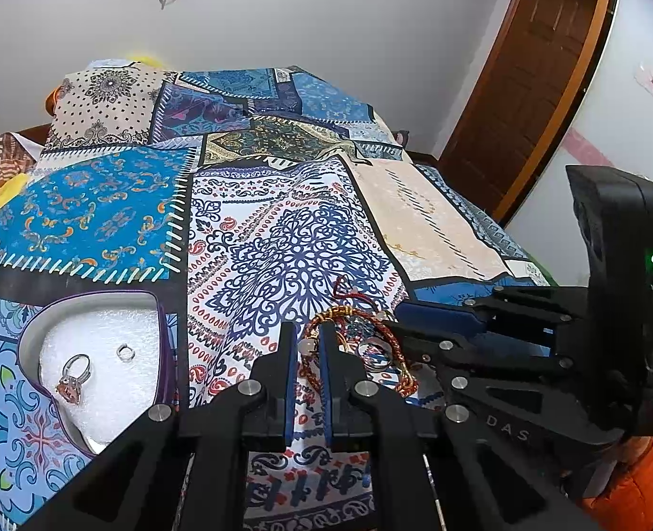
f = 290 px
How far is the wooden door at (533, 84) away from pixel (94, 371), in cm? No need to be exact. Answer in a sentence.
The vector from the wooden door at (533, 84) to pixel (94, 371) has a length of 213 cm.
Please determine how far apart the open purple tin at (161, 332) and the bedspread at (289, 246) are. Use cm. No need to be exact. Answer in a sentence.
Between the open purple tin at (161, 332) and the bedspread at (289, 246), the distance is 10 cm.
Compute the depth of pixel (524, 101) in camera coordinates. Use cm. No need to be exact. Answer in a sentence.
The camera is separated from pixel (524, 101) by 130 cm.
